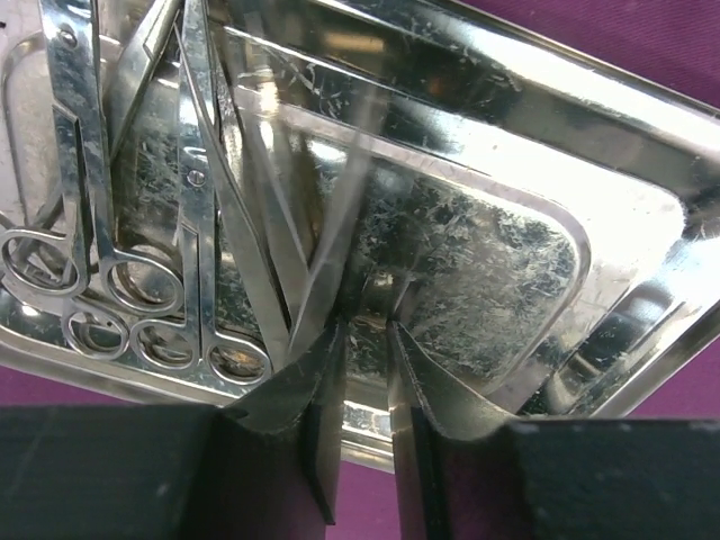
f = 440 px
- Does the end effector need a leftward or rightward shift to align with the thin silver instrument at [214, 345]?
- Going by the photo, left.
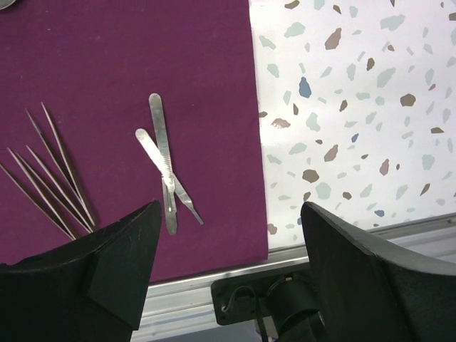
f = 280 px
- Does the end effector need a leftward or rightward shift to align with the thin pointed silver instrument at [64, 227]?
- Going by the photo, left.
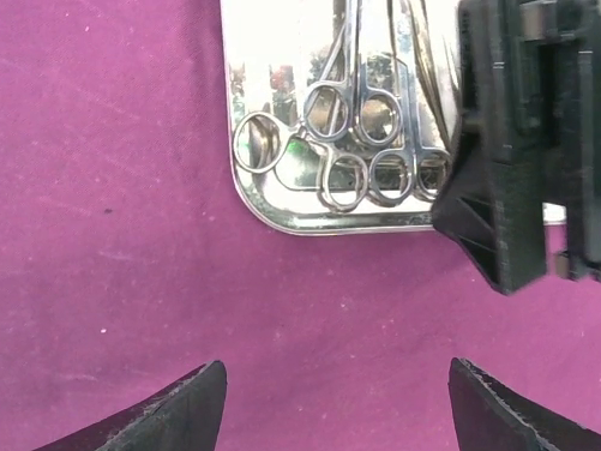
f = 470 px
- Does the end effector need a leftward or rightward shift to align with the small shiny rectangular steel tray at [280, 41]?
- Going by the photo, left.
